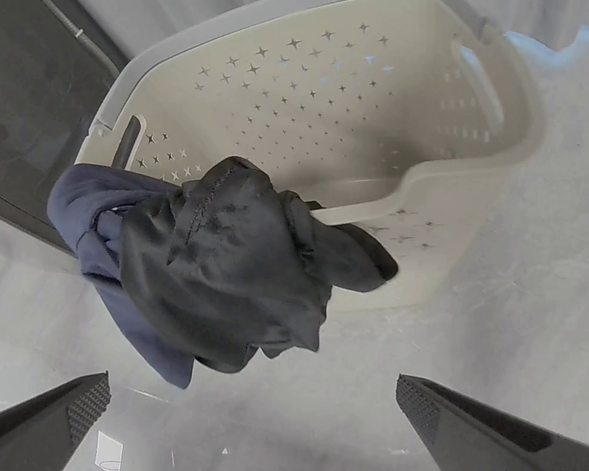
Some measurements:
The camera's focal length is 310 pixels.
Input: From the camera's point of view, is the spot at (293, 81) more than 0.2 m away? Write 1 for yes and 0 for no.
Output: 1
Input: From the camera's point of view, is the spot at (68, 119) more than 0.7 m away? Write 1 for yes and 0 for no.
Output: 0
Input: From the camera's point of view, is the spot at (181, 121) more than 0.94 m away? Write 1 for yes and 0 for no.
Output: 0
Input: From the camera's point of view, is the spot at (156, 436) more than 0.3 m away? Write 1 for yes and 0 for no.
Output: 1
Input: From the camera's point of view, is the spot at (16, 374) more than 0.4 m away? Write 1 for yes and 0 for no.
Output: 1
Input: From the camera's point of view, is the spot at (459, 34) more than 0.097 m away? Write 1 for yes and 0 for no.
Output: 1
